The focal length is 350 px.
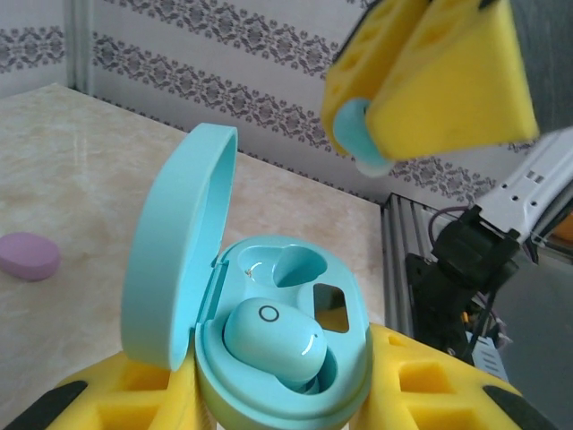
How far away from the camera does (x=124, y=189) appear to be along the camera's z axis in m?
0.508

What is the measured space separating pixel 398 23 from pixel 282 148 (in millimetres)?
656

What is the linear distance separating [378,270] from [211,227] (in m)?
0.470

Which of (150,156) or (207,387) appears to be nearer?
(207,387)

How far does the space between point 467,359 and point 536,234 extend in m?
0.432

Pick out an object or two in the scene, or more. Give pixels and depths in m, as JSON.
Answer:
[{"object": "empty socket", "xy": [295, 266], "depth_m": 0.107}]

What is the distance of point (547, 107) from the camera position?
0.288 feet

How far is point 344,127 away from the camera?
0.101 meters

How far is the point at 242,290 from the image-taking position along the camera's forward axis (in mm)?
84

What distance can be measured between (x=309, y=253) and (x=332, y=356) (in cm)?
3.7

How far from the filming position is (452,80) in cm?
8.4

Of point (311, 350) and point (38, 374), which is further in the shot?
point (38, 374)

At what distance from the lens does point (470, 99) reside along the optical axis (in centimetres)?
8.5

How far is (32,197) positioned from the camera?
440 mm

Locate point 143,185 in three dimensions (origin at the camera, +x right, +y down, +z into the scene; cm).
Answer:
(-20.6, -4.8, 52.8)

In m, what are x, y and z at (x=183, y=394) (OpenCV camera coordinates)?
(-0.017, 0.030, 0.060)

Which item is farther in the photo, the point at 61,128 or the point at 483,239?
the point at 61,128

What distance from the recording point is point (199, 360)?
0.068 metres
